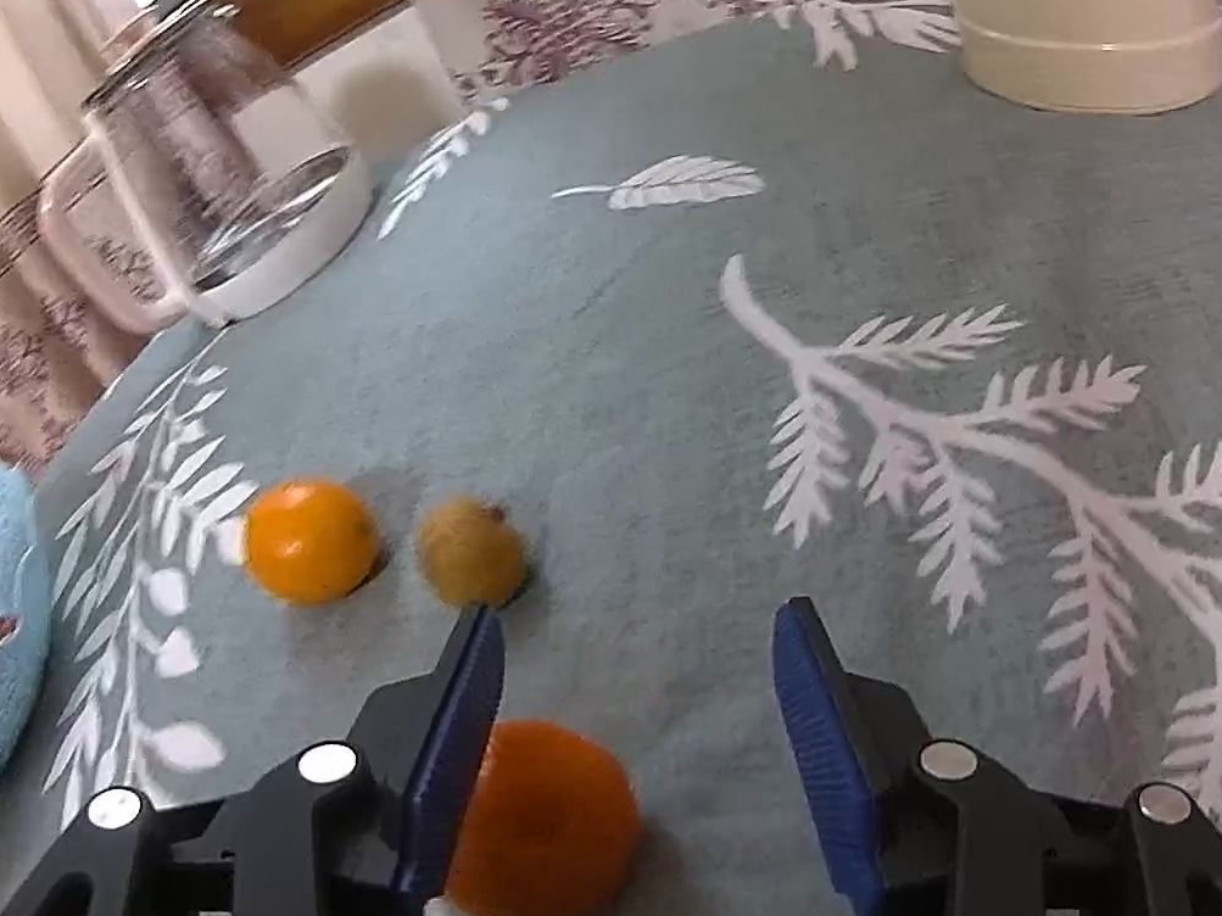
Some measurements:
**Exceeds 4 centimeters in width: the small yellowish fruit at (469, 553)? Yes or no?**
No

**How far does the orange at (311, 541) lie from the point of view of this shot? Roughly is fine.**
19 centimeters

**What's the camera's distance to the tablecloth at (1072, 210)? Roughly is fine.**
19 centimeters

